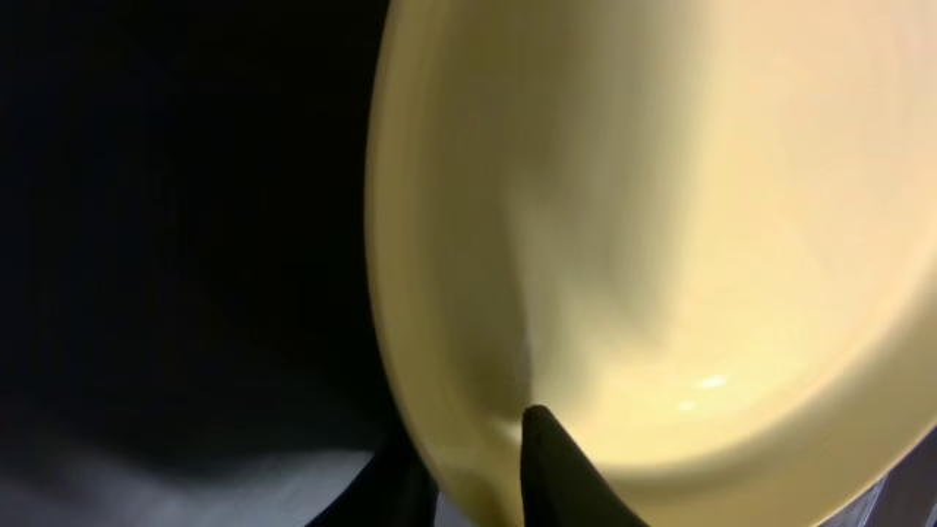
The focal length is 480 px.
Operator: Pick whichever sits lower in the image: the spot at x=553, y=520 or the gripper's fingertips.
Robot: In the image, the spot at x=553, y=520 appears lower than the gripper's fingertips.
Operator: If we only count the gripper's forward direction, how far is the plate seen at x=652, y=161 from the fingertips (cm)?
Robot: The plate seen at x=652, y=161 is 3.0 centimeters ahead.
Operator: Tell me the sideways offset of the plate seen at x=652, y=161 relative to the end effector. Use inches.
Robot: Maybe 1.5 inches right.
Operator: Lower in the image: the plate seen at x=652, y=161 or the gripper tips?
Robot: In the image, the gripper tips appear lower than the plate seen at x=652, y=161.
